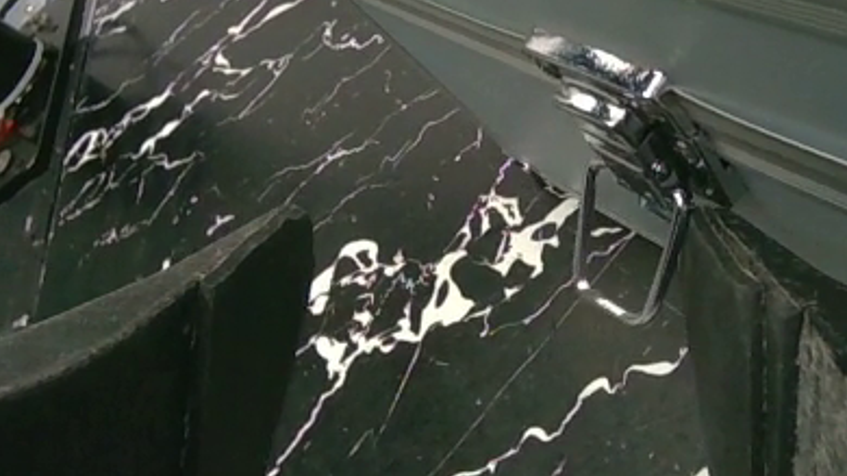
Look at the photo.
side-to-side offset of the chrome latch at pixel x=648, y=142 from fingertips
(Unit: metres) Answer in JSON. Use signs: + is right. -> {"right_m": 0.025}
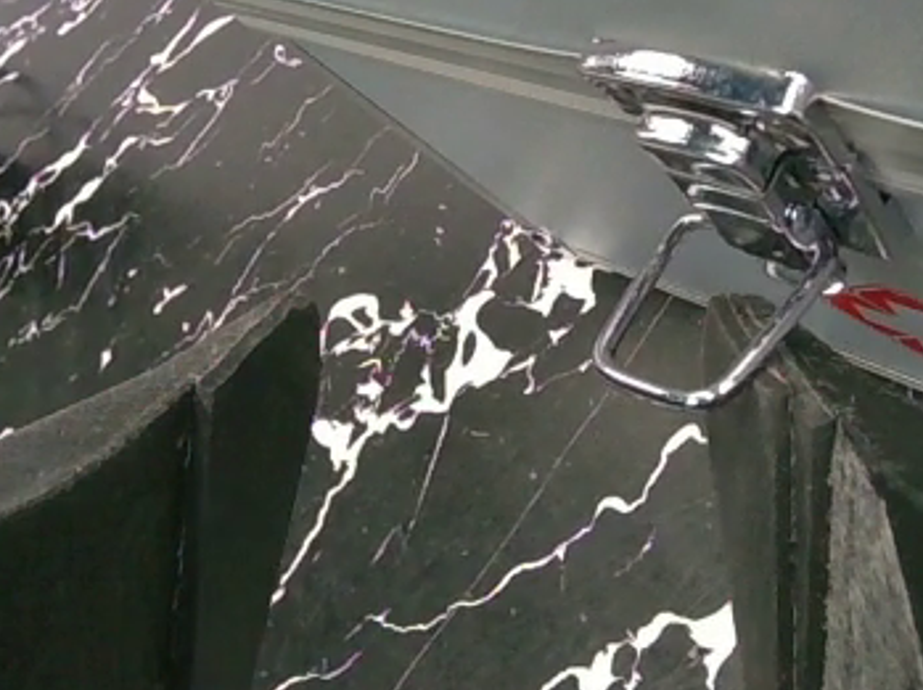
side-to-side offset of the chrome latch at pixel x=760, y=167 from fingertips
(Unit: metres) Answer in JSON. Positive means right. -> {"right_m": 0.029}
